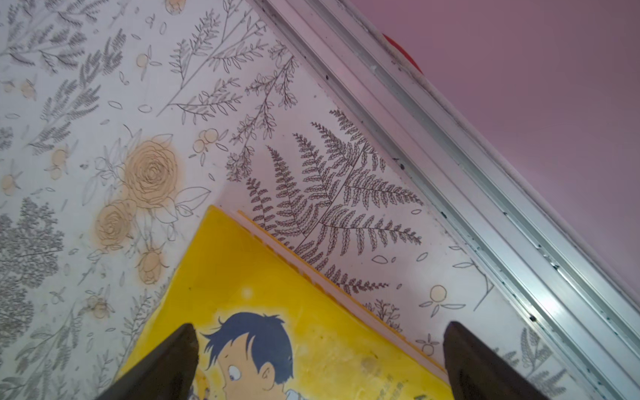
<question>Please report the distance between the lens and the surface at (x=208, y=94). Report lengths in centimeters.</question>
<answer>It's about 17.0 centimeters away.</answer>
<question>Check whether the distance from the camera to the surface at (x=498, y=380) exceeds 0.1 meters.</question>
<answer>No</answer>
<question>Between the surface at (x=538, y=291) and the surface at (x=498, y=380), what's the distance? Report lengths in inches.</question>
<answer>Around 3.3 inches, point to point.</answer>
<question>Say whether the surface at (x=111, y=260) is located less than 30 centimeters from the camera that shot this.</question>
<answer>Yes</answer>
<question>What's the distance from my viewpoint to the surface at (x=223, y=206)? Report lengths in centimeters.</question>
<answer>It's roughly 16.2 centimeters from the lens.</answer>
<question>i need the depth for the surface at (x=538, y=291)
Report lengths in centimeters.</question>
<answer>Looks like 12.5 centimeters.</answer>
